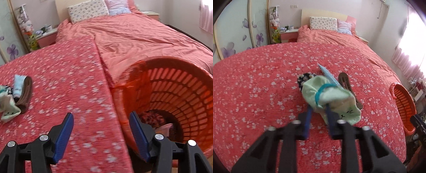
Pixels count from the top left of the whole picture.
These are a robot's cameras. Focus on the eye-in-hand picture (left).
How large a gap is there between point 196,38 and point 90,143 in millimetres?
2736

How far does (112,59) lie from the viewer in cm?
73.5

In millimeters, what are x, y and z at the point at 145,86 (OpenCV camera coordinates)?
(114, -1, 329)

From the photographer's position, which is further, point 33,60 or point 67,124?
point 33,60

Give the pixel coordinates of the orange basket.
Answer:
[207, 94]

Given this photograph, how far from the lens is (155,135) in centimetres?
7.5

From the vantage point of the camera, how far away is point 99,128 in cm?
16.9

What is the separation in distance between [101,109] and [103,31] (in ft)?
4.02

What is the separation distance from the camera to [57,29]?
1613mm

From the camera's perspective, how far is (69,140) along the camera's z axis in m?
0.16

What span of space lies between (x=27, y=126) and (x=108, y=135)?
0.15m

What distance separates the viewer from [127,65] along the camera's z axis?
0.67m

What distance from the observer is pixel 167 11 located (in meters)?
2.19

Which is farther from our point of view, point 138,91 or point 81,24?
point 81,24

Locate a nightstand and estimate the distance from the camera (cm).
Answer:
(45, 36), 165.5 cm

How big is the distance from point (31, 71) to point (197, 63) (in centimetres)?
91.5

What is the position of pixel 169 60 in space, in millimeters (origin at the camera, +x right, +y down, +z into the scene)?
(175, -69, 286)

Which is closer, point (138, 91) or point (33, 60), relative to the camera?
point (138, 91)

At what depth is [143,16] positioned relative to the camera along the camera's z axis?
5.182 ft
